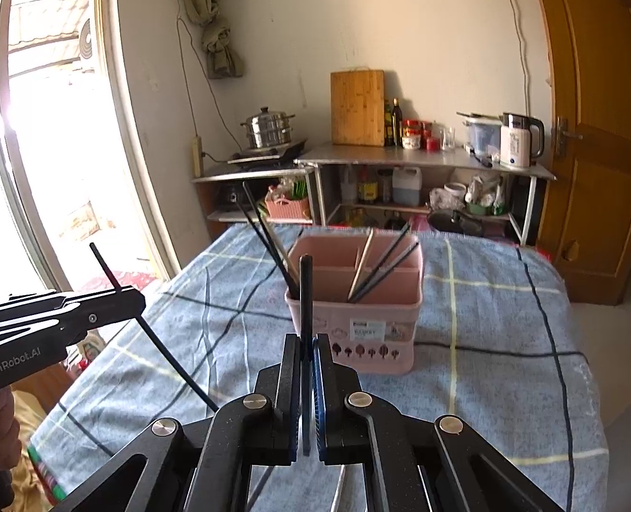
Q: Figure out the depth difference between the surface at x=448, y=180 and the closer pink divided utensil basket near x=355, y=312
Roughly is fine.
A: 4 ft
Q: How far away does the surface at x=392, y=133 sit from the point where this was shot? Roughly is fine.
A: 5 ft
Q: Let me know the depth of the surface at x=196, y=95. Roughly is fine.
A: 5 ft
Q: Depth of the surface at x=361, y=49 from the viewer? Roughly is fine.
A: 4 ft
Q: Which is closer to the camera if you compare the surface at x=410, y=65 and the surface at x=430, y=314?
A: the surface at x=430, y=314
